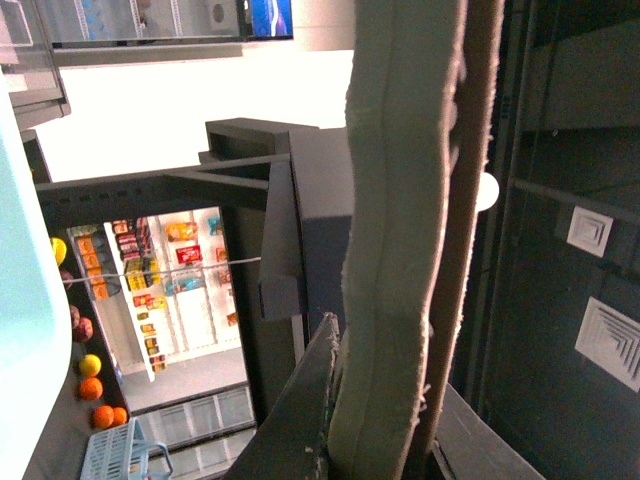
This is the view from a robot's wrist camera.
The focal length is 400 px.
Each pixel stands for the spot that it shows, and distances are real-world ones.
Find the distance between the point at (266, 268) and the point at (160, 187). 40.6 cm.
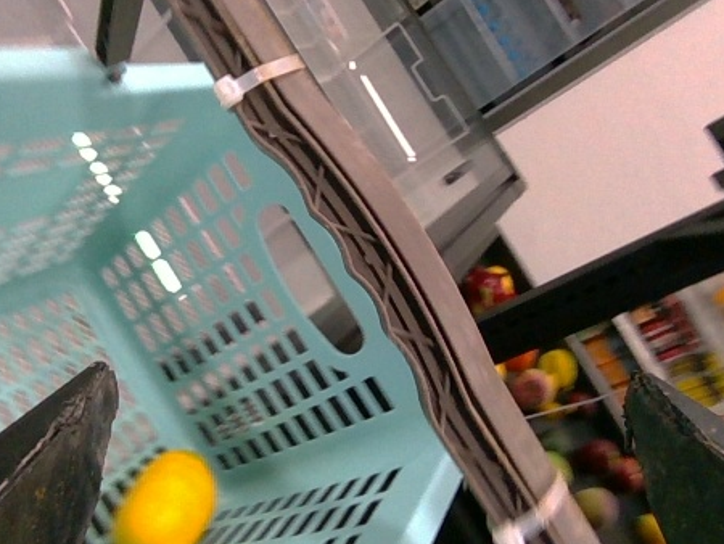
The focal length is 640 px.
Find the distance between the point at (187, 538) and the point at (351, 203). 29.3 cm.
